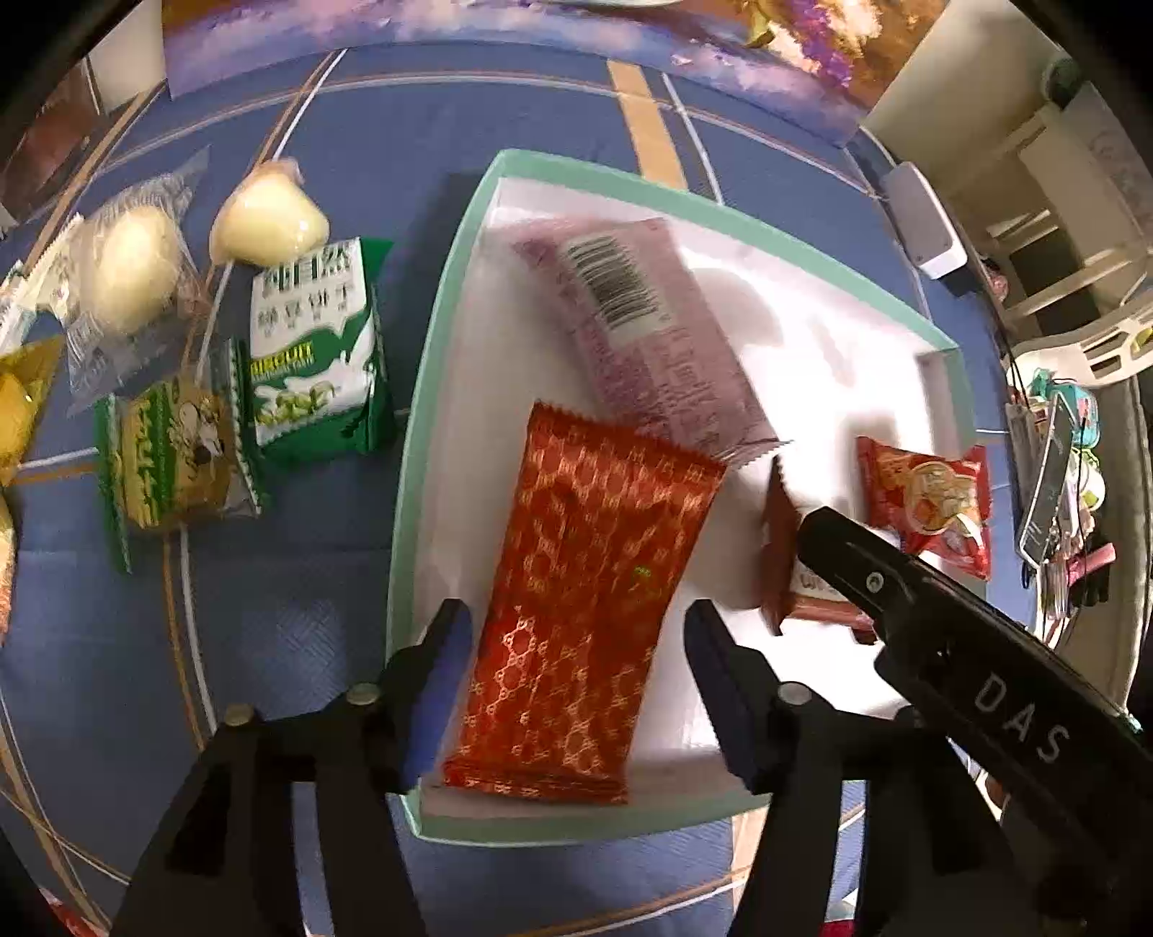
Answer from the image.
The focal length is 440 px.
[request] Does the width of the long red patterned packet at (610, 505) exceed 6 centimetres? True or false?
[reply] False.
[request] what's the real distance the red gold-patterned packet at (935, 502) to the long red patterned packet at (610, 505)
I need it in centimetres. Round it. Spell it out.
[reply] Fifteen centimetres.
